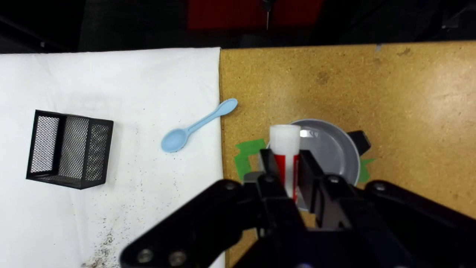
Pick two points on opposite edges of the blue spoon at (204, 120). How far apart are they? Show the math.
Physical span ≈ 14.8 cm
Edges: (162, 149), (236, 99)
Apparent span = √((236 - 162)² + (149 - 99)²) = 89 px
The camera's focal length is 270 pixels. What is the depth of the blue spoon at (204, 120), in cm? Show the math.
Depth = focal length × physical span / apparent span = 270 × 14.8 / 89 = 44.9 cm
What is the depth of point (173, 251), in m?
0.084
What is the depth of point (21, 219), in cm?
49.1
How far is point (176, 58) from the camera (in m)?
0.454
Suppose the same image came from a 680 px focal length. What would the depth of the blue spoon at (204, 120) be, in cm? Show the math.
Depth = focal length × physical span / apparent span = 680 × 14.8 / 89 = 113.1 cm
